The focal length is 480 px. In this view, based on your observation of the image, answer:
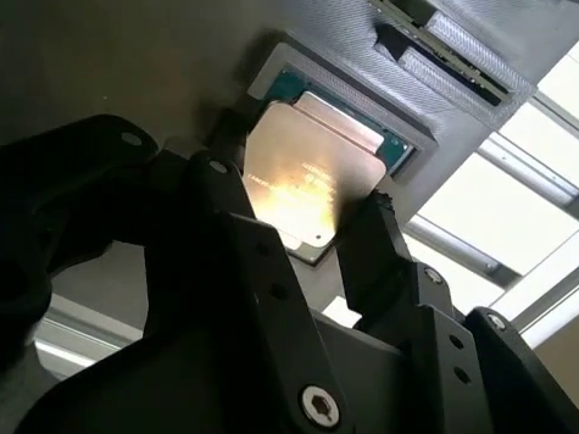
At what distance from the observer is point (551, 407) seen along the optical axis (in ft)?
0.30

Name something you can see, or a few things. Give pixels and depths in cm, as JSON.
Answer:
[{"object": "cpu", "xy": [307, 151], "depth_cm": 14.4}]

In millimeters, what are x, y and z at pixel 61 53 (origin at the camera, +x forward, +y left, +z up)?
(136, 67, 48)

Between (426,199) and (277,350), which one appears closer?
(277,350)

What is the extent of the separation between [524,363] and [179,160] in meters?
0.09

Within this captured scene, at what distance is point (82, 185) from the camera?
0.09 meters

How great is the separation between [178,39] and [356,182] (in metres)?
0.07

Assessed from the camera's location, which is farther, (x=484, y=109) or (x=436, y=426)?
(x=484, y=109)

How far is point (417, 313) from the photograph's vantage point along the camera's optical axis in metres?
0.10

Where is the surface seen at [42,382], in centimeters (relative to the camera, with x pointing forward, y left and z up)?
(6.2, 3.2, -2.1)

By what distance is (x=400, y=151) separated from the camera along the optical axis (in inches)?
5.85

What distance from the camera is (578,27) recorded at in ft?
0.45

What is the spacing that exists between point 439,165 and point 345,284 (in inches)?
2.01

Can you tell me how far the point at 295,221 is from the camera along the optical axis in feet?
0.51

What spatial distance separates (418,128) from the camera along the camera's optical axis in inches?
5.73

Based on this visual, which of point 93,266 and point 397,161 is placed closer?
point 397,161

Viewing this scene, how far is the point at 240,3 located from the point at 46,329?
162mm

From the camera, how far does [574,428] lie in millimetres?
90
